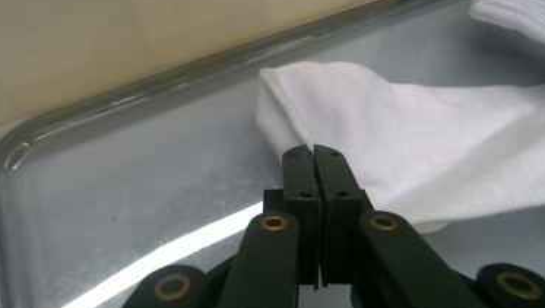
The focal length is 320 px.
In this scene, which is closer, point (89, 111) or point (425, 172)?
point (425, 172)

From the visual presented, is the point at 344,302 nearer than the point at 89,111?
Yes

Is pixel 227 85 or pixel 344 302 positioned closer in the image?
pixel 344 302

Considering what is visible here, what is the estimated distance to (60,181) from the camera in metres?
0.13

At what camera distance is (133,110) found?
148 millimetres

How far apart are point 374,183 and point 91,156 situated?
0.12m

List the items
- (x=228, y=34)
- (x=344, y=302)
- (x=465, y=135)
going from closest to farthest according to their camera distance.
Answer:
(x=344, y=302) < (x=465, y=135) < (x=228, y=34)

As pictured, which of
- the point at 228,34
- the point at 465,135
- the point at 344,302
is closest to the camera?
the point at 344,302

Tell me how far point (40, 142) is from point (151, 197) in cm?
5.7

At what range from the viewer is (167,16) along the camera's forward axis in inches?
5.15

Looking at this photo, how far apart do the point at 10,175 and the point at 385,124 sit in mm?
155

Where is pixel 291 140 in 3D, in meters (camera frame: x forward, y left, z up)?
(0.115, -0.007, 0.005)

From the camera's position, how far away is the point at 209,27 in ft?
0.48

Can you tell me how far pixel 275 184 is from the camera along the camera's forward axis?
0.435ft

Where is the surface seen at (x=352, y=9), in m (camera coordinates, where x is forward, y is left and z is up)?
(0.183, -0.047, 0.084)

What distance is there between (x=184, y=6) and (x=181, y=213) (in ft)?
0.28

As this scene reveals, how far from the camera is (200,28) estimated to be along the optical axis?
0.472ft

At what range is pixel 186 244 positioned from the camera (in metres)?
0.12

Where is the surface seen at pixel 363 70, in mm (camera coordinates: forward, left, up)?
(135, -39, 36)

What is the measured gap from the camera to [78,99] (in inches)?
5.69

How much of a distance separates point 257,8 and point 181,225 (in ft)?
0.34

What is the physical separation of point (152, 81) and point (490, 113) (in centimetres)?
15.4

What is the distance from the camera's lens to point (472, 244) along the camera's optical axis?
0.406ft
